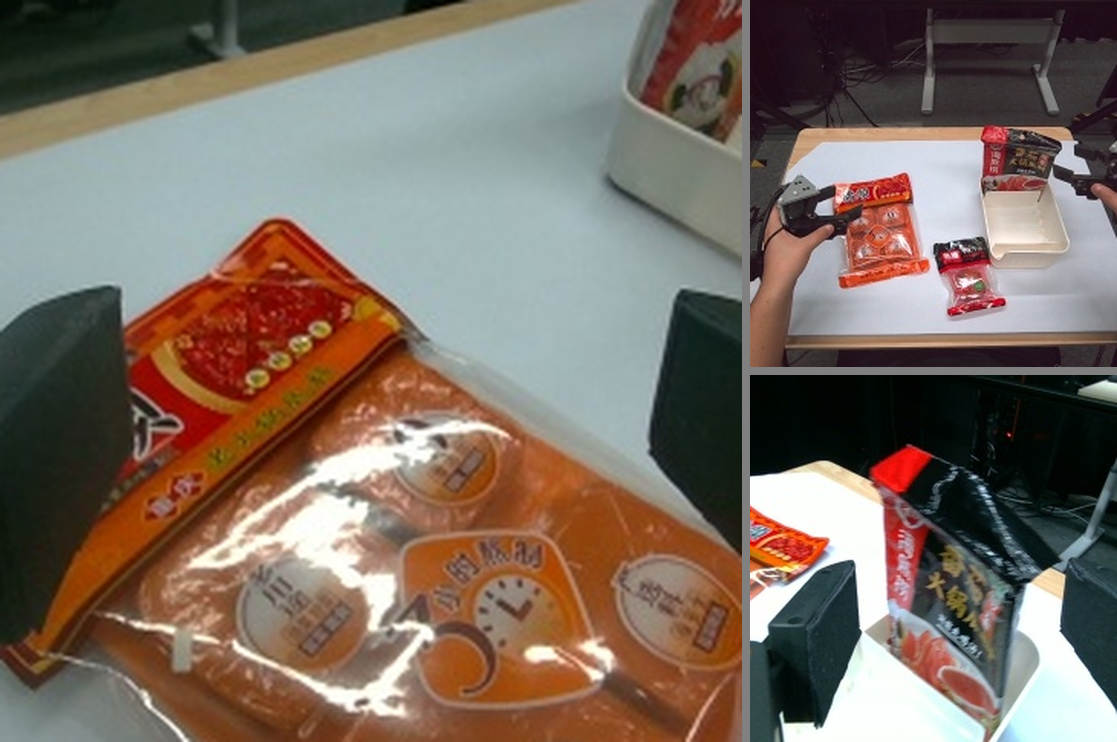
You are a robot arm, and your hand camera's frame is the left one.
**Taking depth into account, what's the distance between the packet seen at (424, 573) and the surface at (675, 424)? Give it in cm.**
about 11.4 centimetres

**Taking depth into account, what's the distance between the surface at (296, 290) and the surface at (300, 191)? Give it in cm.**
about 8.4 centimetres

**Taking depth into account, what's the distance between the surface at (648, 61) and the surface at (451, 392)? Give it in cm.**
about 20.6 centimetres

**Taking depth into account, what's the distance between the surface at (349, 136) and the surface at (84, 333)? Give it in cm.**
about 33.3 centimetres

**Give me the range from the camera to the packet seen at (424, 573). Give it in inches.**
about 7.9 inches

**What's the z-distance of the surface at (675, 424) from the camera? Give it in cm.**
about 10.1 centimetres

